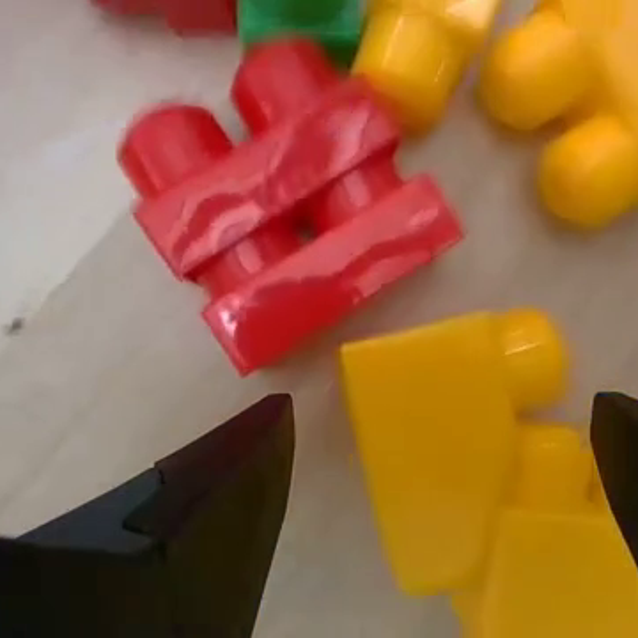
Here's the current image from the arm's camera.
[request] Is the red block near (286, 195) positioned to the left or right of the gripper in this frame?
[reply] left
[request] Are the gripper fingertips closer than 0.013m to the yellow block near (454, 442)?
[reply] no
[request] How far is the red block near (286, 195) in front of your fingers, counting only the gripper's forward direction?
[reply] 0.034m
[request] To point my fingers straight at the red block near (286, 195), up or down in my image?
[reply] up
